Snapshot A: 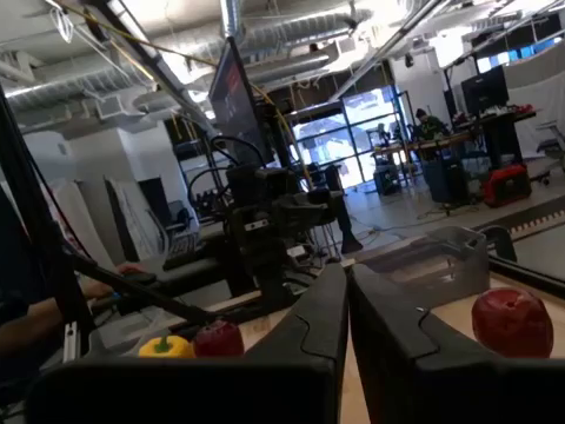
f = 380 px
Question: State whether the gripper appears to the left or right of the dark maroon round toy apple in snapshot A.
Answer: left

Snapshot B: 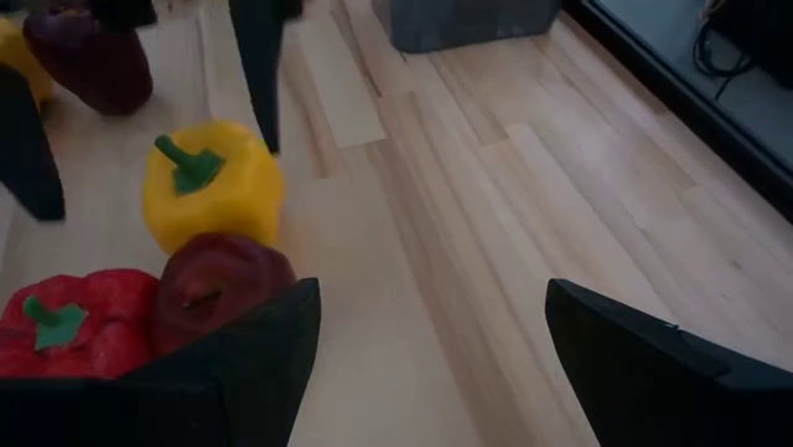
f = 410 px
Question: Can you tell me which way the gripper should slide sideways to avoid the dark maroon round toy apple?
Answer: right

